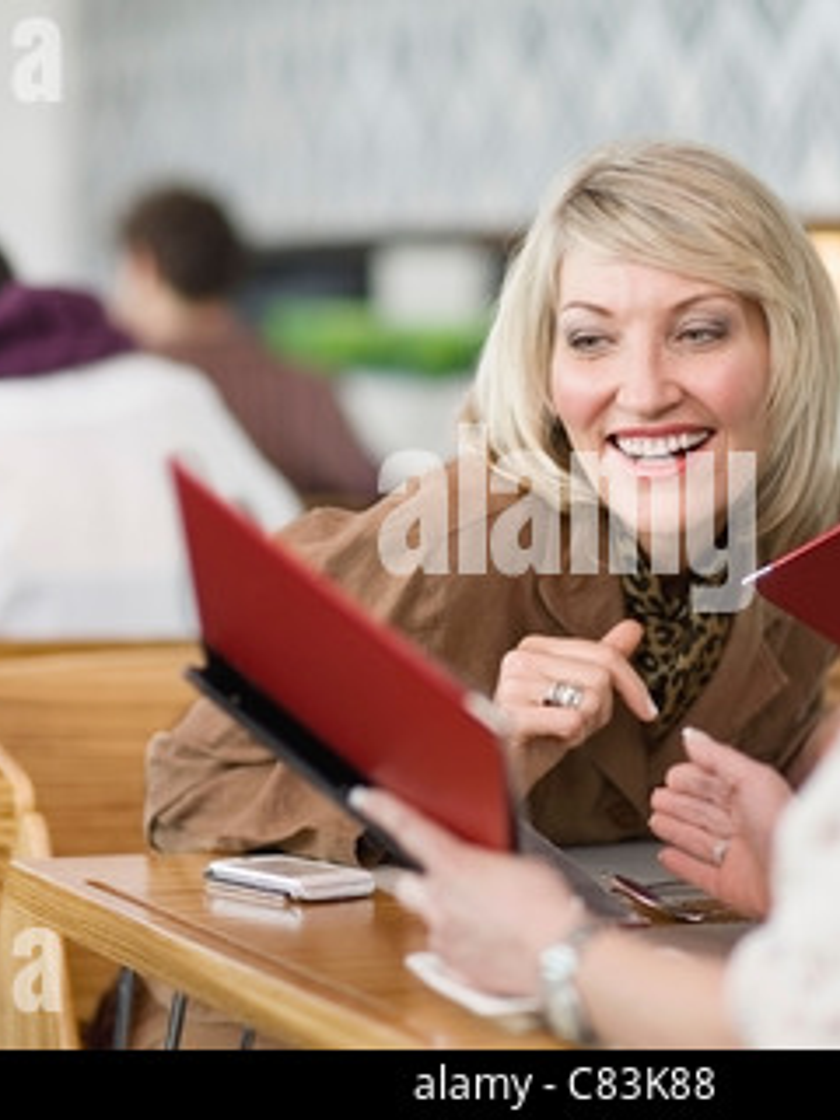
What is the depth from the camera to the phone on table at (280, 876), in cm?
194.0
